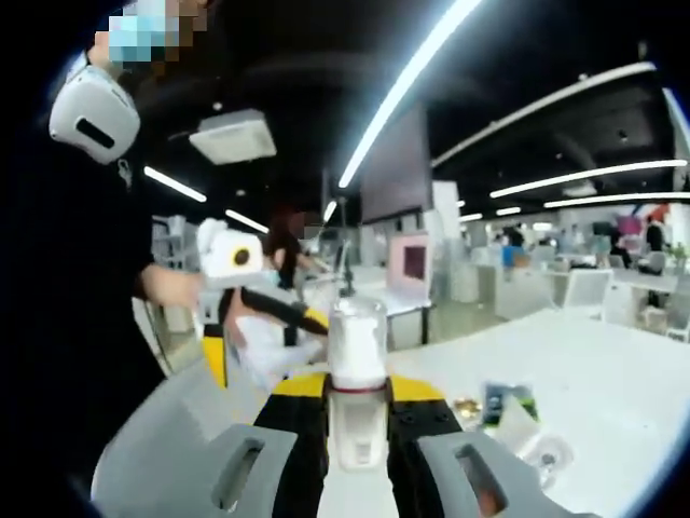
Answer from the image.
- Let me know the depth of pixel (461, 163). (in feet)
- 12.2 ft
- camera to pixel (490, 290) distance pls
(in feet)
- 10.3 ft
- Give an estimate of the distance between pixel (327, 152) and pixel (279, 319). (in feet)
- 12.3 ft
